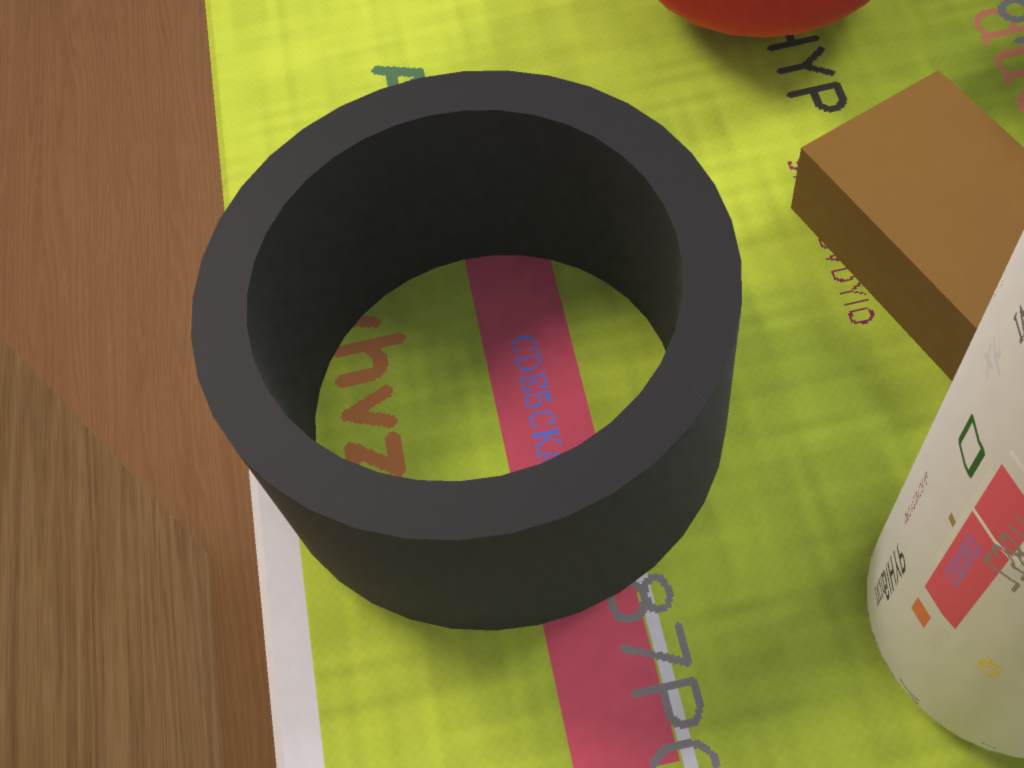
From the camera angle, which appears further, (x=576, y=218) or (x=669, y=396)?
(x=576, y=218)

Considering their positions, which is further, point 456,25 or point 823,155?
point 456,25

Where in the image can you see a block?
(919,209)

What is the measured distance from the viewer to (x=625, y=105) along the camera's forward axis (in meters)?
0.218

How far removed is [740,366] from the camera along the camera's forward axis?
24.4cm

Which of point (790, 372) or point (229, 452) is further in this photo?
point (229, 452)

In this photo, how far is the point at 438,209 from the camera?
246mm

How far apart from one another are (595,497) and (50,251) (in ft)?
4.098

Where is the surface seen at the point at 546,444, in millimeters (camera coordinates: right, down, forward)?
(7, 12, 240)

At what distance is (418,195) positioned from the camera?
0.241 metres

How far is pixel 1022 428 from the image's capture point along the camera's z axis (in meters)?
0.129

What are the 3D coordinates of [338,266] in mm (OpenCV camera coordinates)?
(-36, -24, 241)

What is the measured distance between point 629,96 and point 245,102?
95mm

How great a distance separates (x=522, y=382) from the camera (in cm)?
24.7

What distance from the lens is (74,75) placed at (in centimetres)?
142.9

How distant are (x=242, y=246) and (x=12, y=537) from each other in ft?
1.867

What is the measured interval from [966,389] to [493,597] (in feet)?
0.301

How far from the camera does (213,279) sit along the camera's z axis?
8.22 inches
